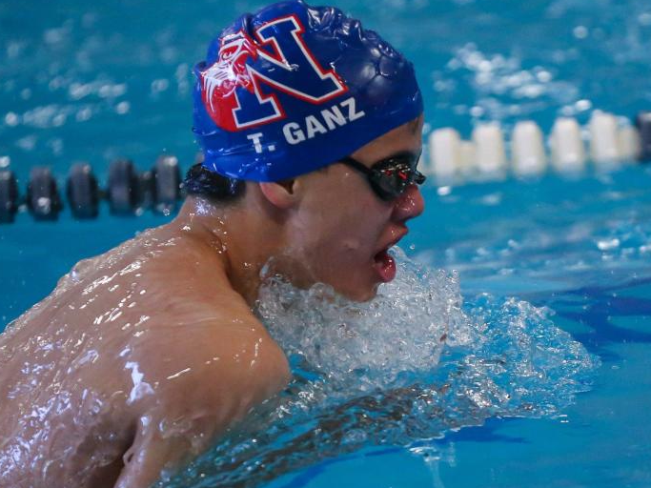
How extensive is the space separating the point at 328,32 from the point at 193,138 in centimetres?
814

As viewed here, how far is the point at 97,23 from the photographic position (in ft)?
50.7

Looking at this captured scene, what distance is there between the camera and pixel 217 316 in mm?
3827

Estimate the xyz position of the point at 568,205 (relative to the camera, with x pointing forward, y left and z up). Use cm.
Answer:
(1049, -119, 19)

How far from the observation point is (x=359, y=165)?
186 inches

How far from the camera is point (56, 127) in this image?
1314 cm

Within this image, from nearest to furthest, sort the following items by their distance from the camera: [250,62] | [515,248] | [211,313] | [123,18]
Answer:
1. [211,313]
2. [250,62]
3. [515,248]
4. [123,18]

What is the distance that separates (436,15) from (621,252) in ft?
22.5

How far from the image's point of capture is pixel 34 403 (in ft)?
12.8

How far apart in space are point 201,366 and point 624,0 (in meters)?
11.8

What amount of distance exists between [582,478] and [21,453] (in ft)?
3.77

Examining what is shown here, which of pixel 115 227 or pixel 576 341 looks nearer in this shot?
pixel 576 341

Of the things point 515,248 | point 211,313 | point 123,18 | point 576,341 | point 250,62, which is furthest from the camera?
point 123,18

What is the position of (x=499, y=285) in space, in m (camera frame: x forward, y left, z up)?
(7.68, -0.63, -0.15)

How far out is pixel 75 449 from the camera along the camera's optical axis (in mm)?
3801

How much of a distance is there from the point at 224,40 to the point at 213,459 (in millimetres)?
1202

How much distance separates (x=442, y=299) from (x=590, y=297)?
4.21 ft

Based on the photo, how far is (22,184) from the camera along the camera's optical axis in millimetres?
11409

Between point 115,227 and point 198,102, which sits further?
point 115,227

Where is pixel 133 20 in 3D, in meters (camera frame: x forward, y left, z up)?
(15.47, 1.39, 1.62)

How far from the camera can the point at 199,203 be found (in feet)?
15.9

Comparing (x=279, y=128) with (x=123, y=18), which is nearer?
(x=279, y=128)

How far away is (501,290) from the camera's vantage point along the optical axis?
751 centimetres
